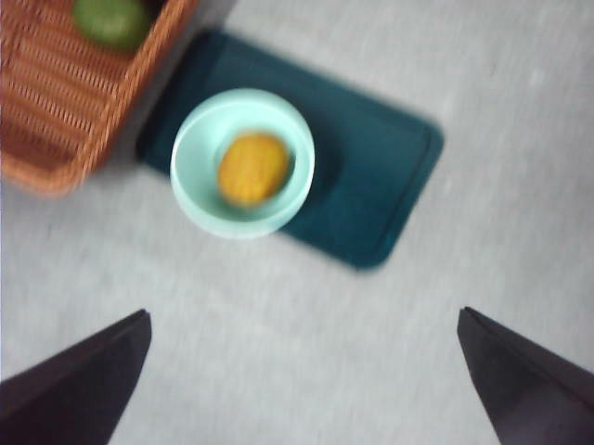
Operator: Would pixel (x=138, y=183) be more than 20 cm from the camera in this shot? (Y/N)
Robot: Y
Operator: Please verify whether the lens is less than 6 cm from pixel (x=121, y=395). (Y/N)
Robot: N
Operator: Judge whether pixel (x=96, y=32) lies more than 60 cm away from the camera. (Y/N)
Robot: N
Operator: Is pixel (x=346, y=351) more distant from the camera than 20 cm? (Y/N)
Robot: Y
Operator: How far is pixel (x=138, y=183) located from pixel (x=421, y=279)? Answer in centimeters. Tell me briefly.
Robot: Close to 28.5 cm.
